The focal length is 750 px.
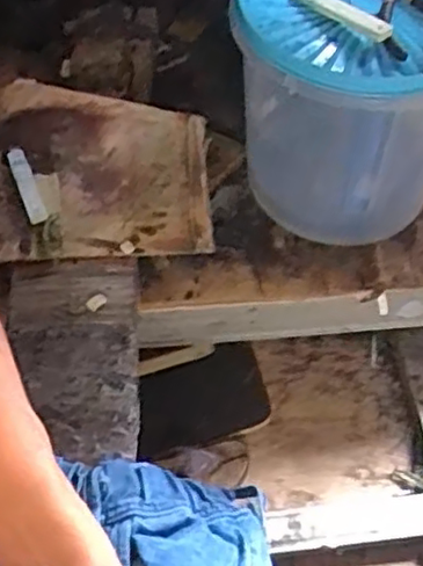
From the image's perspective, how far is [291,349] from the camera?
151.4 centimetres

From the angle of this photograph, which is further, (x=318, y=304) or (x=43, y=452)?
(x=318, y=304)

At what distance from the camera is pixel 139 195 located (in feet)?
2.047

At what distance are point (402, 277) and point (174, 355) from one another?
2.668 ft

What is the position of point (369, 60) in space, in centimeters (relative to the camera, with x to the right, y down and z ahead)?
(11.0, -15.5, 52.3)

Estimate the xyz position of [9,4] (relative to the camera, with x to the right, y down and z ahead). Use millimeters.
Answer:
(-219, -303, 828)

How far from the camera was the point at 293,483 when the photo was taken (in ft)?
4.503

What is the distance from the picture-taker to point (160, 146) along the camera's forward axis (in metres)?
0.654

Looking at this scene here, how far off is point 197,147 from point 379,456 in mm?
928

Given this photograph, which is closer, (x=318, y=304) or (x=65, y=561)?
(x=65, y=561)

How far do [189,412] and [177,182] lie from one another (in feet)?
2.822

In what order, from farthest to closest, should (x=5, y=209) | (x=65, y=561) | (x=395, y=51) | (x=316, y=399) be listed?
1. (x=316, y=399)
2. (x=5, y=209)
3. (x=395, y=51)
4. (x=65, y=561)

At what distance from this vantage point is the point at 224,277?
0.648 meters

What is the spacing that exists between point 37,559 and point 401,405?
116.9 cm

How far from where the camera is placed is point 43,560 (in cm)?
37.6

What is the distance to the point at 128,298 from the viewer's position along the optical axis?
568mm

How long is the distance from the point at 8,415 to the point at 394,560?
1087 mm

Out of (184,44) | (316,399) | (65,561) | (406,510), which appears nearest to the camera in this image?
(65,561)

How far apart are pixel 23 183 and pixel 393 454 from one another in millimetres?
1006

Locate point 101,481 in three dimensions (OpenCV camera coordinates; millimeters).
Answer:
(-69, 125, 476)

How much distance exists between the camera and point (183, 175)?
63.8cm

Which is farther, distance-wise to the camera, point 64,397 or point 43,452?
point 64,397

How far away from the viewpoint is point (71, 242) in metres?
0.592
